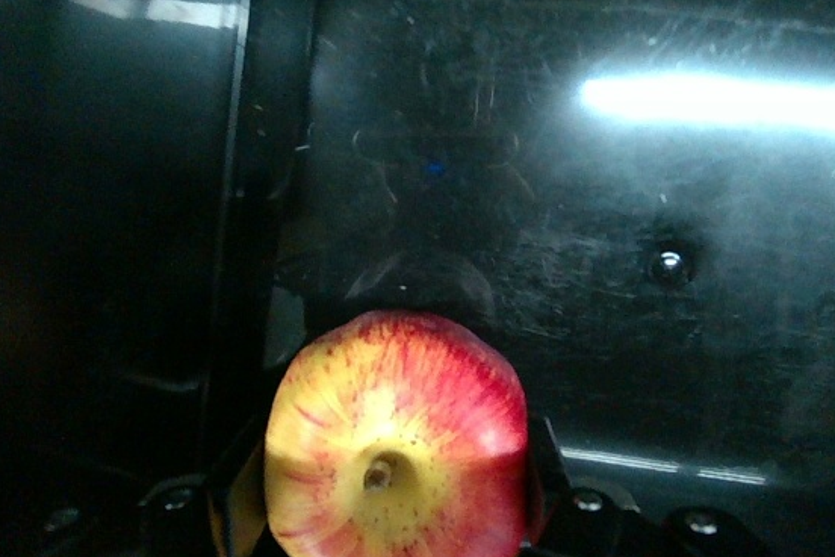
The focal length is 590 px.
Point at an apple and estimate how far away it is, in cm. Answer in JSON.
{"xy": [398, 432], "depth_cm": 13.3}
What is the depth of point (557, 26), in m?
0.184
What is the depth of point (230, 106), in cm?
17.6
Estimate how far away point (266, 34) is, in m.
0.178
